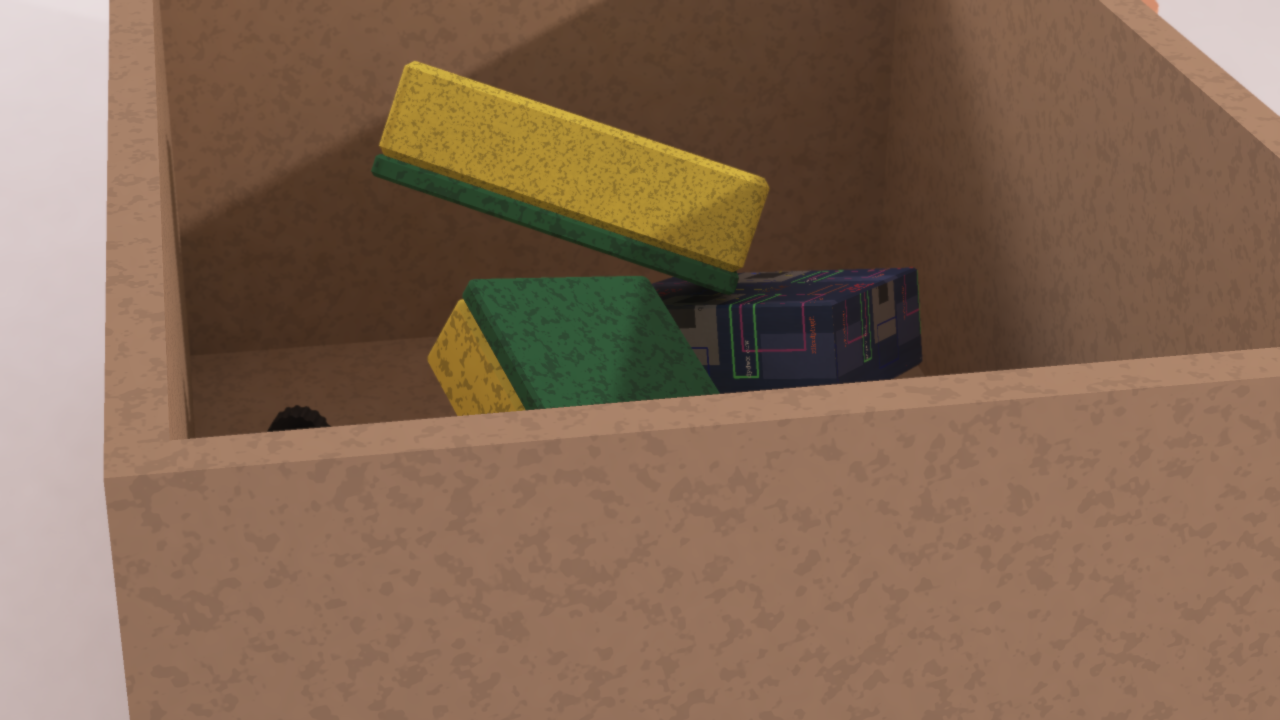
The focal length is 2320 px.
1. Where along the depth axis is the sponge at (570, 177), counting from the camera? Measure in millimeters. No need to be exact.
606 millimeters
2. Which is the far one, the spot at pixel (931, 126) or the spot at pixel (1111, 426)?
the spot at pixel (931, 126)
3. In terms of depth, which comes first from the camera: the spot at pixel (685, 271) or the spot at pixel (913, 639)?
the spot at pixel (913, 639)
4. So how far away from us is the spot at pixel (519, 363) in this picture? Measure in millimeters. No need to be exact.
545 millimeters
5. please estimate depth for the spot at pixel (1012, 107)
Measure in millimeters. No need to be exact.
667 millimeters
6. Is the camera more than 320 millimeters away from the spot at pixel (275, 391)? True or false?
true
